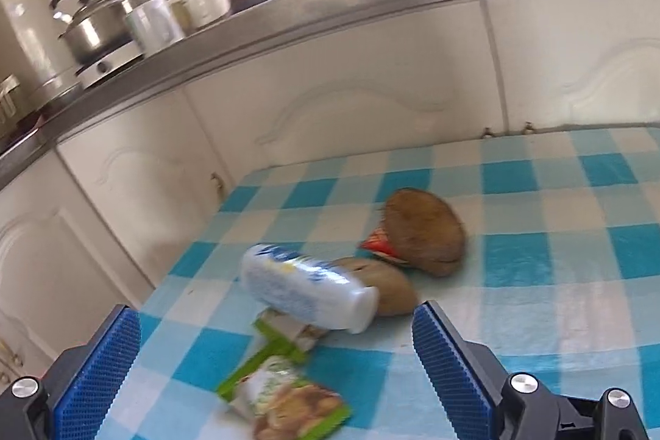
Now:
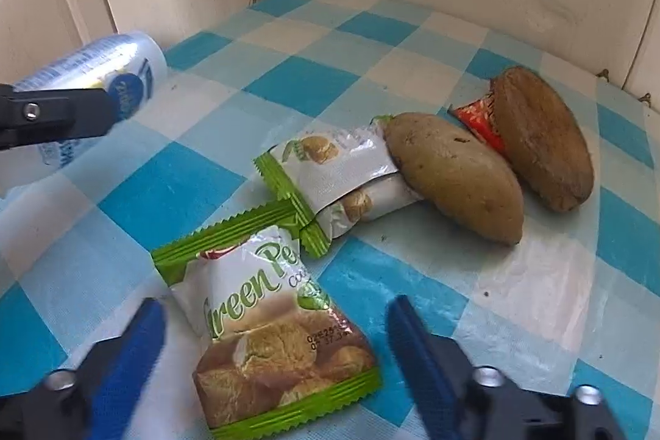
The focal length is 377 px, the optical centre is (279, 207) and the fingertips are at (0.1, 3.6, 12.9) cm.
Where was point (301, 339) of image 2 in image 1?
[300, 402]
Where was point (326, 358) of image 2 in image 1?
[315, 407]
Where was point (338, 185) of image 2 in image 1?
[299, 323]
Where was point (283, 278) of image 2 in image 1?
[283, 378]
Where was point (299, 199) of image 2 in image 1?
[282, 337]
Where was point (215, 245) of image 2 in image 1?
[245, 374]
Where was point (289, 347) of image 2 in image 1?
[295, 408]
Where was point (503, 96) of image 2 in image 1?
[387, 221]
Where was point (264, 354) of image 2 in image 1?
[284, 415]
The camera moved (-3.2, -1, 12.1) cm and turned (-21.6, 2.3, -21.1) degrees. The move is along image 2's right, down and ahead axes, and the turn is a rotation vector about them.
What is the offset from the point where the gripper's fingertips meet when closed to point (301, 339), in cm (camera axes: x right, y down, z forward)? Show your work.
Same point in image 1: (300, 402)
Lens distortion: too large to triangulate
Estimated depth ≈ 11.2 cm
Right of the camera ≈ 0.7 cm
Down from the camera ≈ 4.1 cm
From the fingertips = (right, down, depth) − fingertips = (0.7, 4.1, 11.2) − (0.1, 3.6, 12.9) = (0.6, 0.5, -1.7) cm
Between the fingers? yes
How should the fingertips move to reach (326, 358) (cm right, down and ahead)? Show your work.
Same point in image 1: (315, 407)
Lens distortion: too large to triangulate
Estimated depth ≈ 11.0 cm
Right of the camera ≈ 1.5 cm
Down from the camera ≈ 4.7 cm
From the fingertips = (right, down, depth) − fingertips = (1.5, 4.7, 11.0) − (0.1, 3.6, 12.9) = (1.4, 1.1, -1.9) cm
Between the fingers? yes
